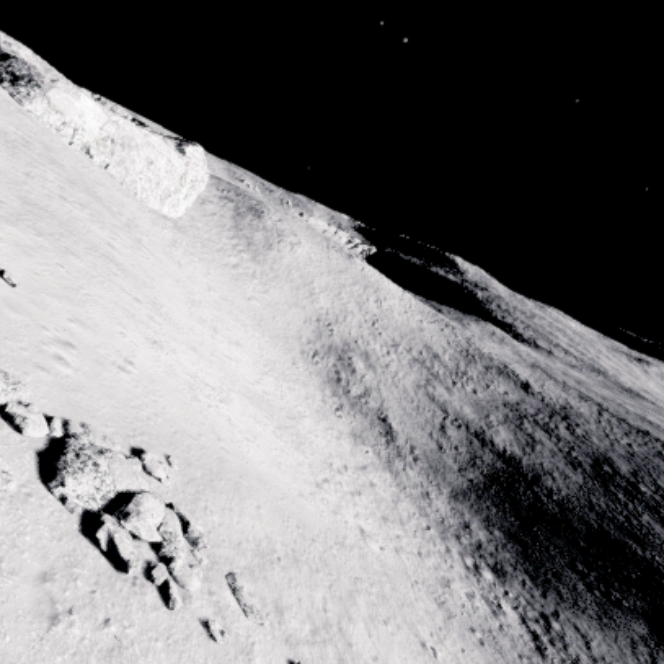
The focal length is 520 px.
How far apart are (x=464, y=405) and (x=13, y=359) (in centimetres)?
5741

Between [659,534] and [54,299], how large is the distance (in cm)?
5607

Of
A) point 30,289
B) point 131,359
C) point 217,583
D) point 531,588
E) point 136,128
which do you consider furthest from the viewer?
point 136,128

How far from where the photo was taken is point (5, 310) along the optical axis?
14012mm

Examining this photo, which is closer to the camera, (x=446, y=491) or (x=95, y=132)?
(x=95, y=132)

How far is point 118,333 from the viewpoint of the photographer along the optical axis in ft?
63.6

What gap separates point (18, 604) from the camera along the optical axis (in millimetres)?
7932

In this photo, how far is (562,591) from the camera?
3776cm

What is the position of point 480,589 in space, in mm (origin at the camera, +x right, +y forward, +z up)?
(8745, 33185, -14835)

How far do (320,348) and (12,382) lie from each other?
150 ft

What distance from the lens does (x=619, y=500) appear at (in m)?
56.3

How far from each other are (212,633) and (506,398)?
222ft

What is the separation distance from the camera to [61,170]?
30633 millimetres

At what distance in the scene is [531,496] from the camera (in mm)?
50998

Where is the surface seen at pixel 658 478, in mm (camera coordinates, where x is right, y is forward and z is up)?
(39574, 66461, -17223)

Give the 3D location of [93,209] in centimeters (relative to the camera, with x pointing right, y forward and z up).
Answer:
(-1403, 3001, 733)

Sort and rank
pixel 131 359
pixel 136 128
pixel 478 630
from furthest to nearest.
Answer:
pixel 136 128 → pixel 478 630 → pixel 131 359

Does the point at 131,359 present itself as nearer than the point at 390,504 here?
Yes

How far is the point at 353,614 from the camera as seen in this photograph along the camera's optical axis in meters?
18.4

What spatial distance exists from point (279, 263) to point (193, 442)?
49741mm

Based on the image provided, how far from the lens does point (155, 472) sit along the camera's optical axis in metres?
14.3

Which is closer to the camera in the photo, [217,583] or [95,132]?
[217,583]

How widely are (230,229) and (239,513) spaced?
51131 mm
